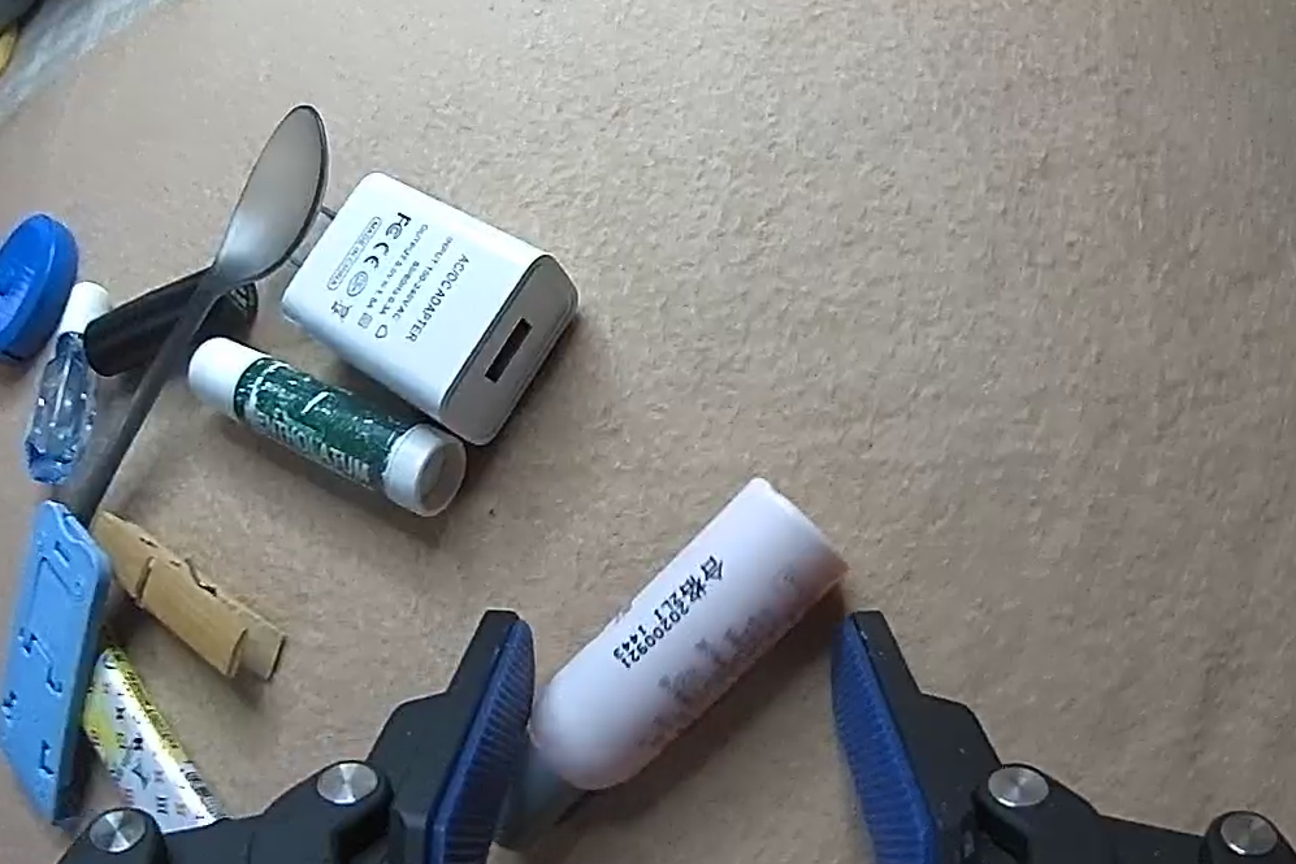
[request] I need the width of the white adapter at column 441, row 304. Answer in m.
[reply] It's about 0.03 m across.
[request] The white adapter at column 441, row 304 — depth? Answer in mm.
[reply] The camera is 138 mm from the white adapter at column 441, row 304.
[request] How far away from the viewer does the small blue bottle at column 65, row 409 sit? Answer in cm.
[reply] About 16 cm.
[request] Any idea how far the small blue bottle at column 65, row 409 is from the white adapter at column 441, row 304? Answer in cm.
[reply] Somewhere around 12 cm.
